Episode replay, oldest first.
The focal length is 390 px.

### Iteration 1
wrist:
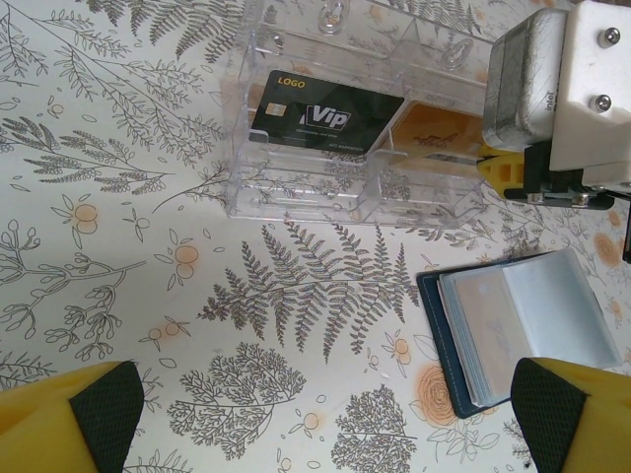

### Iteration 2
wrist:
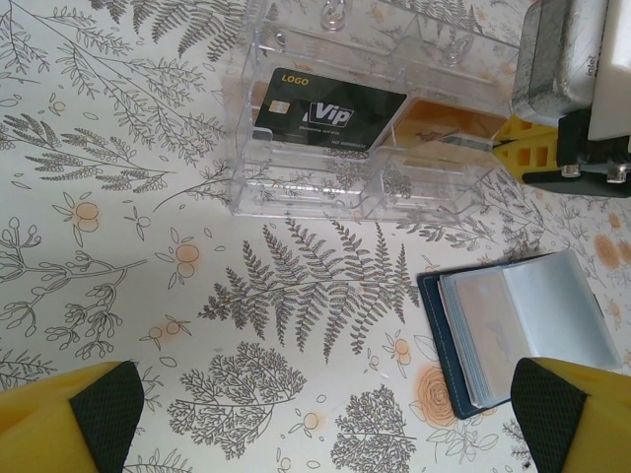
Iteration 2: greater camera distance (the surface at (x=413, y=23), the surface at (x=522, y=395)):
the surface at (x=413, y=23)
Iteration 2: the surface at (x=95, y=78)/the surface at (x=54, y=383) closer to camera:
the surface at (x=54, y=383)
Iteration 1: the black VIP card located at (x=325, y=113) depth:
0.231 m
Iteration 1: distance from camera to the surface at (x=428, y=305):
0.284 m
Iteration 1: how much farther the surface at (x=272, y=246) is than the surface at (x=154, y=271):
0.035 m
